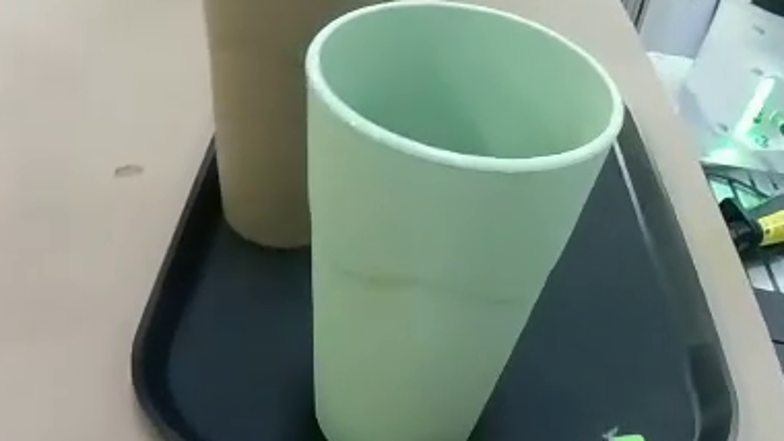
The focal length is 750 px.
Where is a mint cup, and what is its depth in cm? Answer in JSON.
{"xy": [465, 126], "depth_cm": 25.1}
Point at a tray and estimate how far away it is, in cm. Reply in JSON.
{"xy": [619, 351], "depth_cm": 33.7}
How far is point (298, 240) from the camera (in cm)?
36.3
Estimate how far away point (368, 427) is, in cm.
25.5
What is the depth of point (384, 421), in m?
0.25
